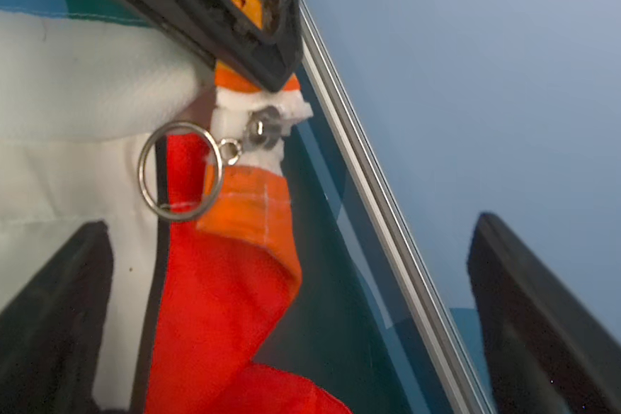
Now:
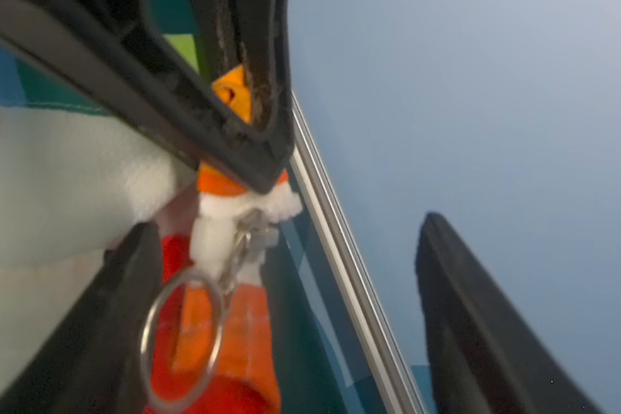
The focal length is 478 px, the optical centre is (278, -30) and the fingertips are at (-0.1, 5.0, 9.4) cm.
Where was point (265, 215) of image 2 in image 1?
[279, 112]
